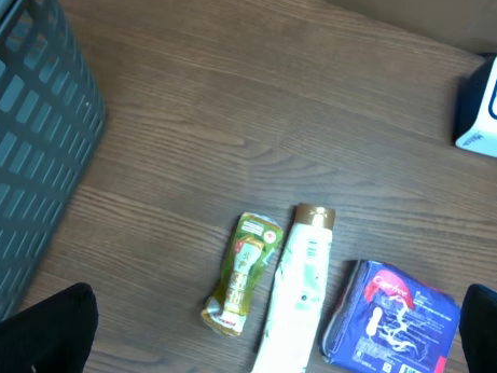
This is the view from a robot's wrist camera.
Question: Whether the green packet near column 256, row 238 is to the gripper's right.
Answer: No.

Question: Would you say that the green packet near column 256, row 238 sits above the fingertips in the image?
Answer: Yes.

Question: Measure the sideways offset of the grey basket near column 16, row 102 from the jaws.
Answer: Left: 0.185 m.

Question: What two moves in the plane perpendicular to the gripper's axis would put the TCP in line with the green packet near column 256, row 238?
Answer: Left: 0.019 m; down: 0.163 m.

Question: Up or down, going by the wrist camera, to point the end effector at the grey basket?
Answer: Up.

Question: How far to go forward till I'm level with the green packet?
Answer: 0.257 m.

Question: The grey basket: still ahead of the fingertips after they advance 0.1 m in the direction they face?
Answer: Yes.

